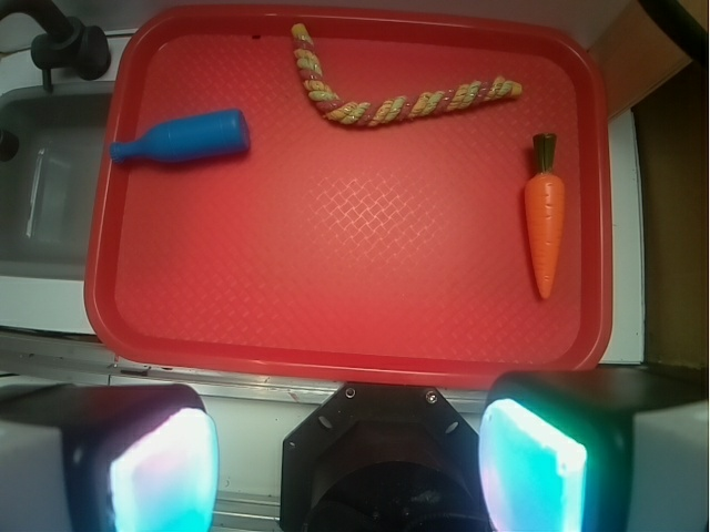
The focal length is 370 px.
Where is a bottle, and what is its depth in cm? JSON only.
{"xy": [183, 137], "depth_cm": 28.1}
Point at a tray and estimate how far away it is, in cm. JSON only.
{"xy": [333, 344], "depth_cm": 29.2}
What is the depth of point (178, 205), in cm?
30.6
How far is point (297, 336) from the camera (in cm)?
29.4
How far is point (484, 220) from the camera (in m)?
0.30
